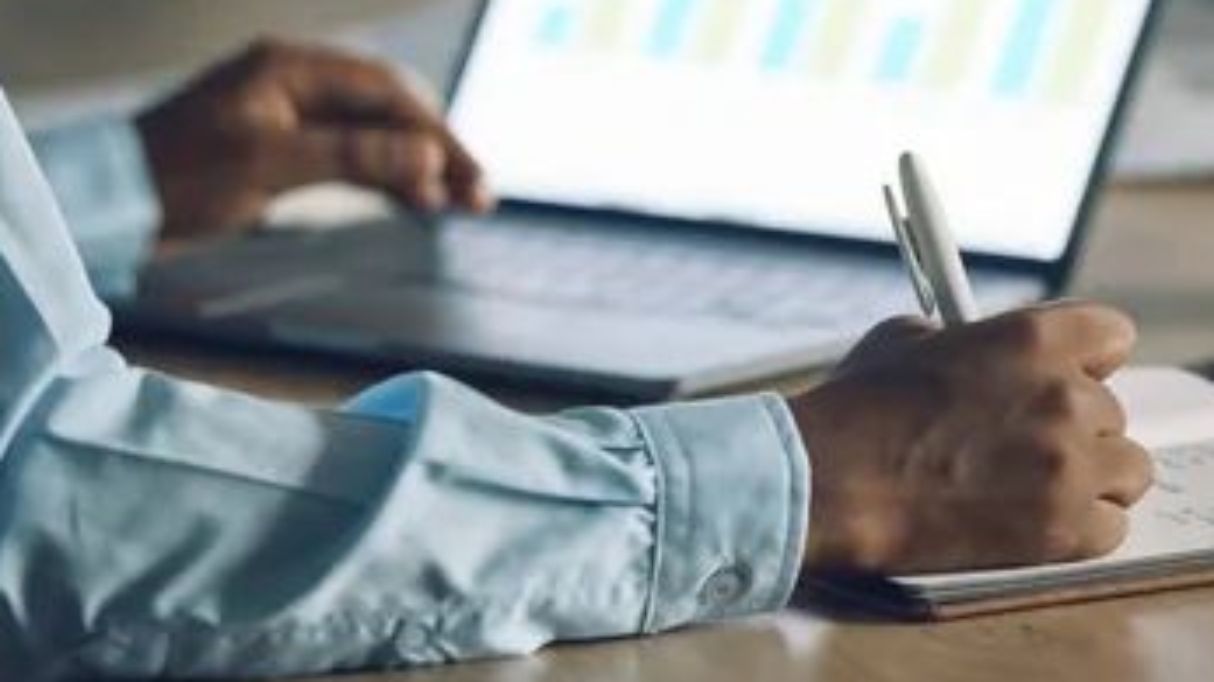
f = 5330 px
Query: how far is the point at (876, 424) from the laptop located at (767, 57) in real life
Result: Approximately 42 cm.
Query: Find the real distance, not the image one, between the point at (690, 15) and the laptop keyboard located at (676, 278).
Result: Approximately 13 cm.
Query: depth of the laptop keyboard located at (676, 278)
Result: Approximately 183 cm.
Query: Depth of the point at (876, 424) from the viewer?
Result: Approximately 148 cm.
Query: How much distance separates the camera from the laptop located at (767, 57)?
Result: Approximately 189 cm.
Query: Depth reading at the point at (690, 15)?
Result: Approximately 192 cm.
